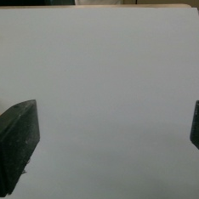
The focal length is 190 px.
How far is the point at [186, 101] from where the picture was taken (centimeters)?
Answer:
16.8
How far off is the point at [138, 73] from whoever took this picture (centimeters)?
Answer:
20.6
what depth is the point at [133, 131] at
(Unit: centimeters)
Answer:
15.0
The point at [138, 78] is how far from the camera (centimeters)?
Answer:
19.9
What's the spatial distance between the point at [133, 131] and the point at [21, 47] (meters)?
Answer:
0.239
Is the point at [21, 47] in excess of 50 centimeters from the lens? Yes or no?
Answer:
No
